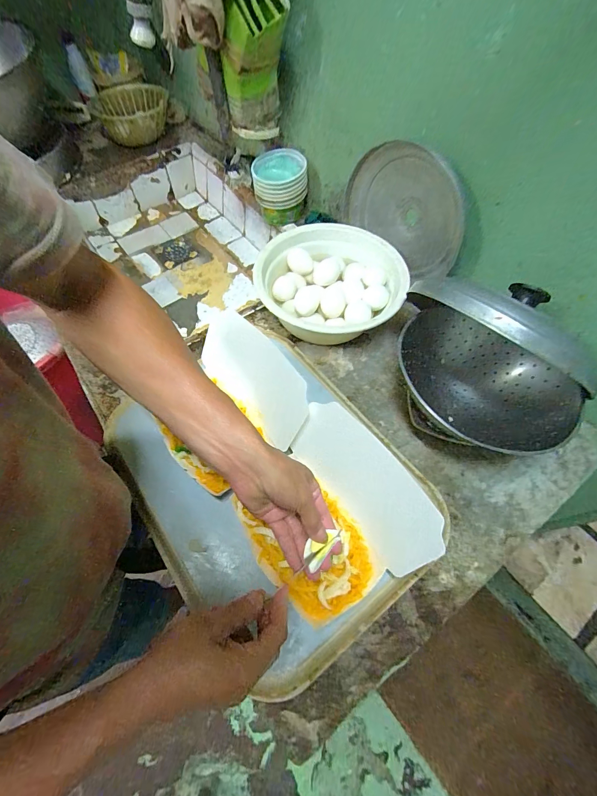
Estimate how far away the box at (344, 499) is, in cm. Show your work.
Edges: (310, 405), (443, 555)
Actual size ≈ 22.9 cm
Size in pixels = √((443 − 310)² + (555 − 405)²) = 200 px
Focal length ≈ 340 px
Depth = focal length × actual size ÷ size in pixels = 340 × 22.9 ÷ 200 = 38.9 cm
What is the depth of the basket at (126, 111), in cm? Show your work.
Edges: (93, 112), (168, 112)
Actual size ≈ 20.9 cm
Size in pixels = 168 − 93 = 75 px
Depth = focal length × actual size ÷ size in pixels = 340 × 20.9 ÷ 75 = 94.7 cm
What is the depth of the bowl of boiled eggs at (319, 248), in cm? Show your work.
Edges: (253, 284), (410, 284)
Actual size ≈ 28.4 cm
Size in pixels = 410 − 253 = 157 px
Depth = focal length × actual size ÷ size in pixels = 340 × 28.4 ÷ 157 = 61.5 cm
